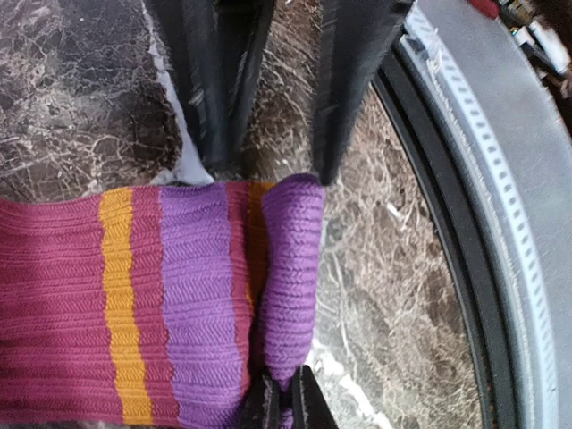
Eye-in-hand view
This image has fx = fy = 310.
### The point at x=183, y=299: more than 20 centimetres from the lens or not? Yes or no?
No.

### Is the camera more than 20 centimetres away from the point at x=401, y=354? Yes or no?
No.

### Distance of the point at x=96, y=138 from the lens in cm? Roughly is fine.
The depth of the point at x=96, y=138 is 10 centimetres.

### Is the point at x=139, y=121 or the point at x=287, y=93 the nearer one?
Between the point at x=287, y=93 and the point at x=139, y=121, the nearer to the camera turns out to be the point at x=139, y=121.

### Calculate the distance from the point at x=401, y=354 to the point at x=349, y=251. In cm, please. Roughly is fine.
Going straight from the point at x=401, y=354 to the point at x=349, y=251 covers 5 centimetres.

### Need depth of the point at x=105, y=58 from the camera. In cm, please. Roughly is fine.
From where the picture was taken, the point at x=105, y=58 is about 11 centimetres away.

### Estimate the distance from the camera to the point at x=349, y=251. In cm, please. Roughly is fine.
From the lens, the point at x=349, y=251 is about 13 centimetres away.

